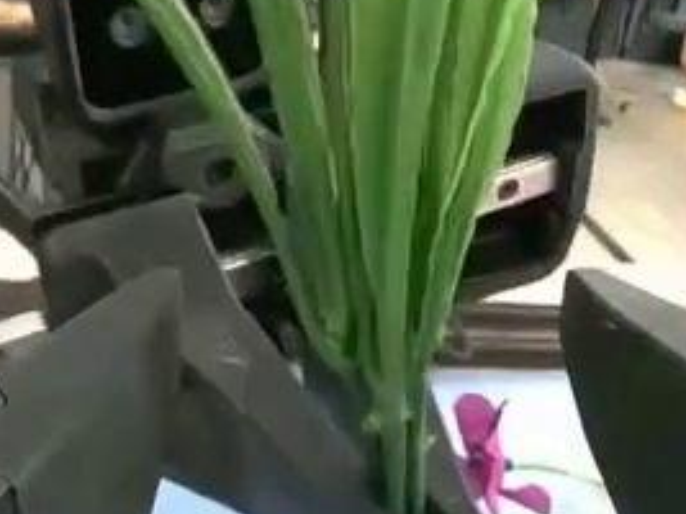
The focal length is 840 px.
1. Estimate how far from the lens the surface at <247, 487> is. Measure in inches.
5.7 in
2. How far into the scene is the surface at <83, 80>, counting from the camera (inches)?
6.1 in
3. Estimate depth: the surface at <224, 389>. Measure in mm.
135 mm
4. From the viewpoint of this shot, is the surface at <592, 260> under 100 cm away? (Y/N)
N
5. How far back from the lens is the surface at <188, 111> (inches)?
6.7 in
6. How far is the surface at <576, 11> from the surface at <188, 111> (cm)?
460.5 cm
